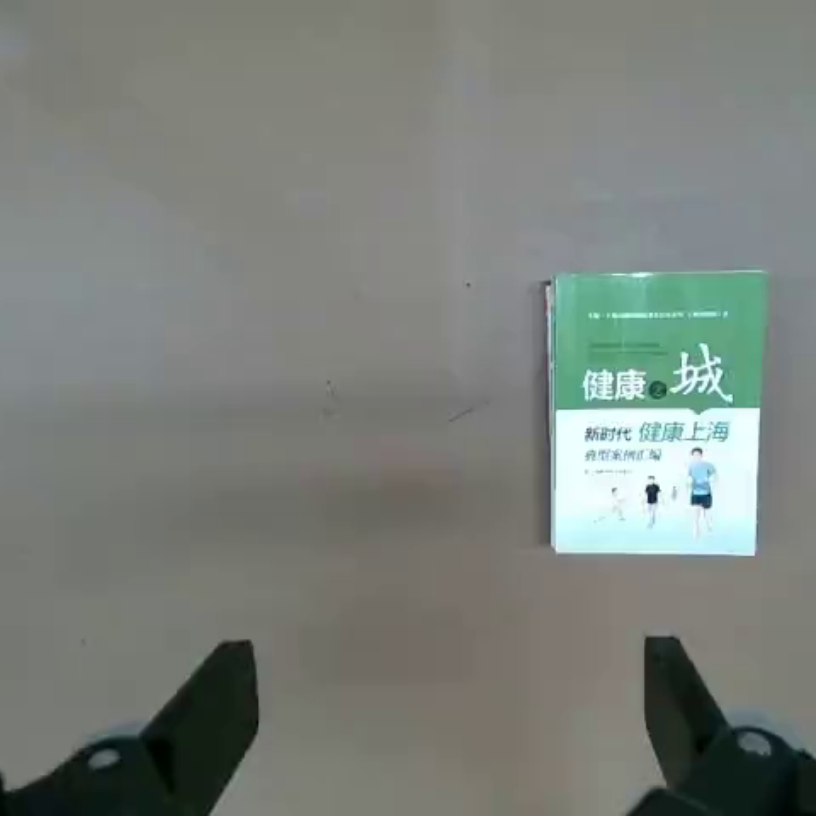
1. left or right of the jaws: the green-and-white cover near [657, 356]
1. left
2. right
2.
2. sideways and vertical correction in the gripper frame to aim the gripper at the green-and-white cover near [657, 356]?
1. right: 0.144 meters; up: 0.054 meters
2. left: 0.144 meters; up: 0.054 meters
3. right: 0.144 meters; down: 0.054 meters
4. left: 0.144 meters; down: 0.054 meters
1.
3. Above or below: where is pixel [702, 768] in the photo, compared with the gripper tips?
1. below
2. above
1.
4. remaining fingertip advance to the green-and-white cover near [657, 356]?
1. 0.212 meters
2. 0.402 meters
2.
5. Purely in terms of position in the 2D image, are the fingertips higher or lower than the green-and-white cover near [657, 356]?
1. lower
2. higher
1.
